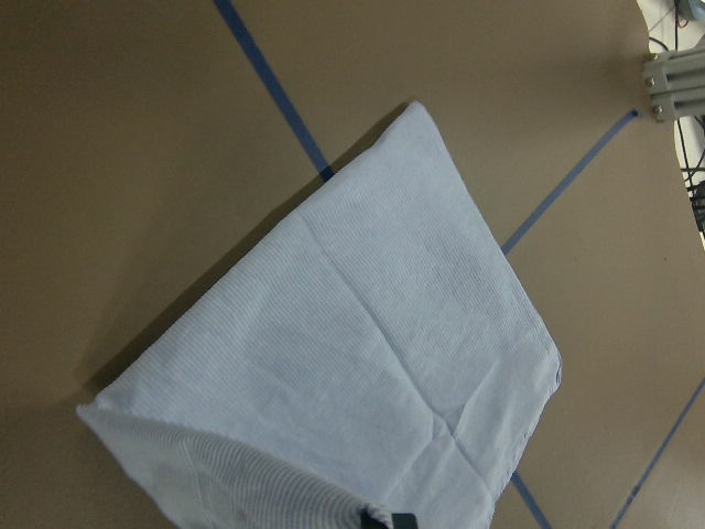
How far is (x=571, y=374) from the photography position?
0.537m

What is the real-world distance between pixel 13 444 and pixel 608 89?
1.902 ft

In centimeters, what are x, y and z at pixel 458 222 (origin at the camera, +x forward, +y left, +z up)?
(42.8, -8.8, 3.8)

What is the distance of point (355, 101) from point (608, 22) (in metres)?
0.319

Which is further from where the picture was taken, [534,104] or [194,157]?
[534,104]

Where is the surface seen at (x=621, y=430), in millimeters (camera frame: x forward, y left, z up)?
(604, -317, -192)

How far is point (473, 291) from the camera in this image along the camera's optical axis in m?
0.446

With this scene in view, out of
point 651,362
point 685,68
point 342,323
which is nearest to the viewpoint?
point 342,323

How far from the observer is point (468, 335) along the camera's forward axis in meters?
0.450

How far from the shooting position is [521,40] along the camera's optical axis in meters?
0.450

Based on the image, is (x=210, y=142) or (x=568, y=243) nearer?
(x=210, y=142)

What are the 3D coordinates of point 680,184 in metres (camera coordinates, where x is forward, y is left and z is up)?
(0.617, -0.395, 0.100)

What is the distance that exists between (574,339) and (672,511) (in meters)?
0.368

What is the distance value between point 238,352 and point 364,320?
98 mm

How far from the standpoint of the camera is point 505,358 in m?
0.477

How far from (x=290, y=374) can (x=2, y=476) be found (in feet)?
0.568

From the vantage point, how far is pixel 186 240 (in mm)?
314

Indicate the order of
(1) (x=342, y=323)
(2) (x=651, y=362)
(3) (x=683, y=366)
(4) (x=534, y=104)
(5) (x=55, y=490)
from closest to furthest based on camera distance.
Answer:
1. (5) (x=55, y=490)
2. (1) (x=342, y=323)
3. (4) (x=534, y=104)
4. (2) (x=651, y=362)
5. (3) (x=683, y=366)

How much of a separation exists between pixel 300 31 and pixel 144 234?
0.167 metres

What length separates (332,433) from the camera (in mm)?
385

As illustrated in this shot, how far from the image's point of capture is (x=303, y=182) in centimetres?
35.0

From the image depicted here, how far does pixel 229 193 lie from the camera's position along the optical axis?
0.324 meters

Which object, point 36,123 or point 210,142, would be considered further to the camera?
point 210,142
